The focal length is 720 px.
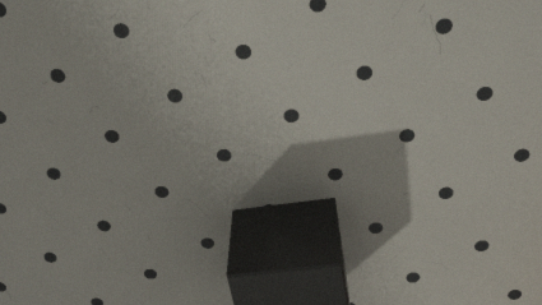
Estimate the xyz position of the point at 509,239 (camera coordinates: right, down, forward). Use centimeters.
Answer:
(6.8, 2.5, 21.2)

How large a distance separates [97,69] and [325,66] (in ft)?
0.194

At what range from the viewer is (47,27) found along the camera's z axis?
0.179m

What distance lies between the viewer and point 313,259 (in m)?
0.183

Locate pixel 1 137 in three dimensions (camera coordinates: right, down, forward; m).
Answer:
(-0.075, -0.004, 0.196)

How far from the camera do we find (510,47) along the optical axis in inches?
7.16

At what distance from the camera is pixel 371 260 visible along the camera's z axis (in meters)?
0.217

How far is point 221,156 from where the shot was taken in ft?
0.652

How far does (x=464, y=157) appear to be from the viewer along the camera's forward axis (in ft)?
0.651

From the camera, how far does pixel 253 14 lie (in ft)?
0.583

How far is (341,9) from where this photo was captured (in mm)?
177
